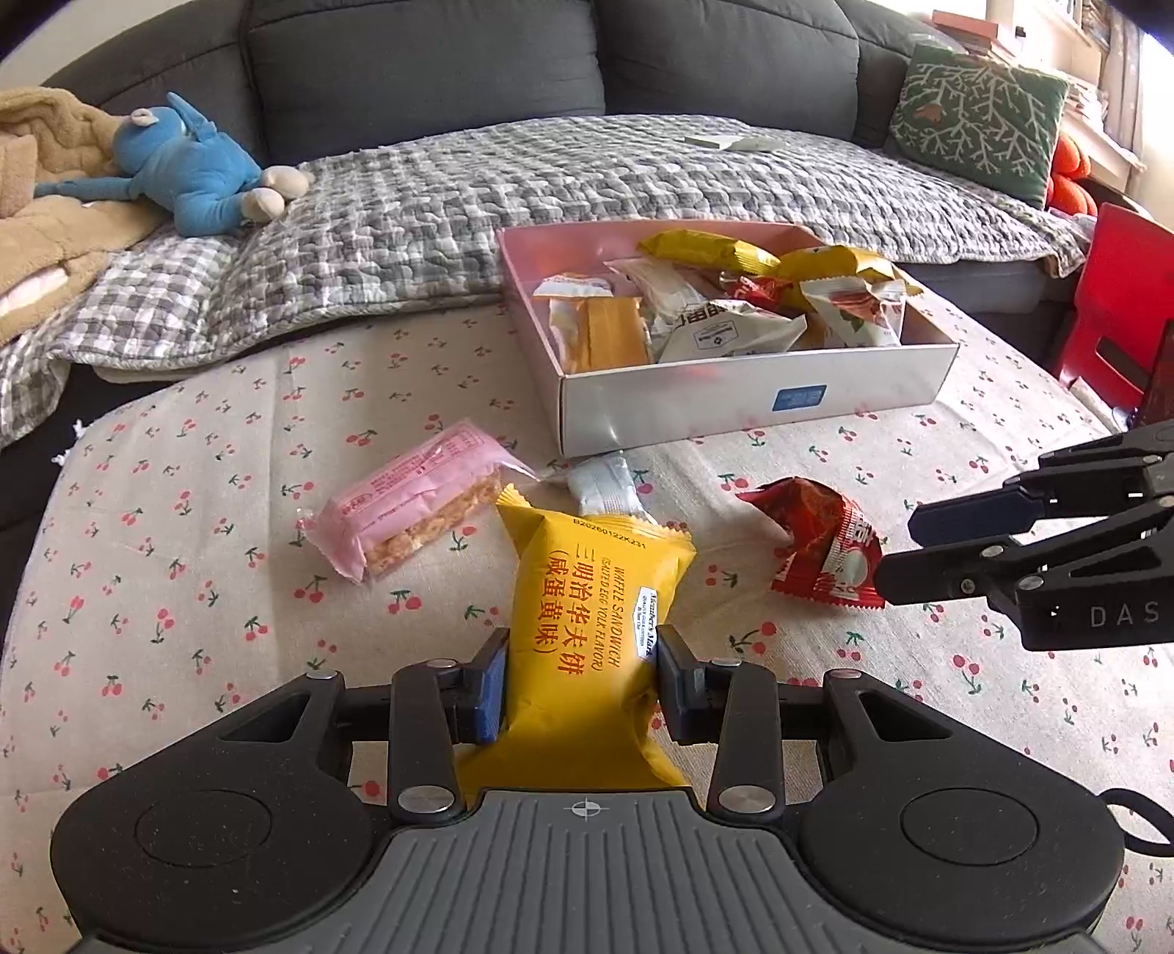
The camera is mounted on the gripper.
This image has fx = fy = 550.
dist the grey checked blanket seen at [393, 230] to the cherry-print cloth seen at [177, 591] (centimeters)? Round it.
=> 31 centimeters
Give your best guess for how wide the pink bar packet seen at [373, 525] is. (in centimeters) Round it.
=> 4 centimeters
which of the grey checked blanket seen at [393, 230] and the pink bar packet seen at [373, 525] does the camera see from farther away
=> the grey checked blanket
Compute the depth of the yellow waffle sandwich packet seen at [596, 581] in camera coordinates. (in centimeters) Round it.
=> 14 centimeters
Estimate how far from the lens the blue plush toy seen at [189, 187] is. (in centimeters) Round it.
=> 43 centimeters
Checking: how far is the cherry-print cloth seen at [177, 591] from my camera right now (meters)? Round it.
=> 0.20 meters
